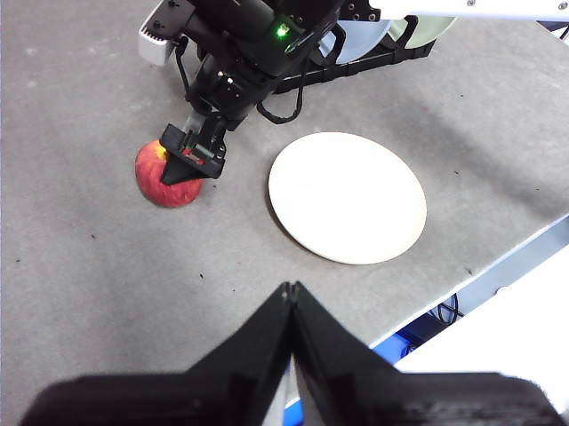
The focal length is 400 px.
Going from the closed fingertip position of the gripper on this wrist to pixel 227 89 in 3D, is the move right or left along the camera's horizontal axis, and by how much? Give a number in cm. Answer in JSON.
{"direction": "left", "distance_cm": 5.7}

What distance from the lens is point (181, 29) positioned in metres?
0.326

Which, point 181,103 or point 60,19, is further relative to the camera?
point 60,19

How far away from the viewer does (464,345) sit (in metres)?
0.463

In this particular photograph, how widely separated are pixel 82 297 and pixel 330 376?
1.287 feet

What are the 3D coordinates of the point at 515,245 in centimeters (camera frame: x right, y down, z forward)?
(29.0, 4.2, 52.6)

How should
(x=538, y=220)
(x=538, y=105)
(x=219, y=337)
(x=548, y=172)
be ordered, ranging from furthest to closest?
(x=538, y=105) → (x=548, y=172) → (x=538, y=220) → (x=219, y=337)

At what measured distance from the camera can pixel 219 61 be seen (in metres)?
0.345

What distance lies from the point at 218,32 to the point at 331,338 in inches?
11.88

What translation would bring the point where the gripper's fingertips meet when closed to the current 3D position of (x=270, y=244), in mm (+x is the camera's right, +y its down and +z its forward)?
(-24, 9, 336)

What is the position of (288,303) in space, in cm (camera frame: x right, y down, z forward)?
(-0.1, 2.5, 11.2)

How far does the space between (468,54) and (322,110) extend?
35.2 cm

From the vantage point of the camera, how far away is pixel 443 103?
2.199 feet

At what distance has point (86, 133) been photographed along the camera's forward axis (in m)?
0.510

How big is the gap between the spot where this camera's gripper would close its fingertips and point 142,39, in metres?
0.285

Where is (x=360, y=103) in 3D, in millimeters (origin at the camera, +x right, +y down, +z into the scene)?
(109, -173, 636)

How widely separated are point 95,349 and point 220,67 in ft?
0.920

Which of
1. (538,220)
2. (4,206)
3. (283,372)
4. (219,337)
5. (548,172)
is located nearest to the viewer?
(283,372)

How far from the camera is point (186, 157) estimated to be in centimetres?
40.1

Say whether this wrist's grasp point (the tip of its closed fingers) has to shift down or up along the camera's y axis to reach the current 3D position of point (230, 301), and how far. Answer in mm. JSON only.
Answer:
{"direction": "down", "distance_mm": 66}

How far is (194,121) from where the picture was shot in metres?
0.404

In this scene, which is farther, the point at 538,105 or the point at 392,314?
the point at 538,105

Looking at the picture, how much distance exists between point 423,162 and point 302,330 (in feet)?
1.747

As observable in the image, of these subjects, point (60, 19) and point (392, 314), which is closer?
point (392, 314)

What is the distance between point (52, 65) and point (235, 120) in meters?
0.341

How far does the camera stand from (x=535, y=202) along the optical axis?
0.577m

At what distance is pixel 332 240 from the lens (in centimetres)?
47.6
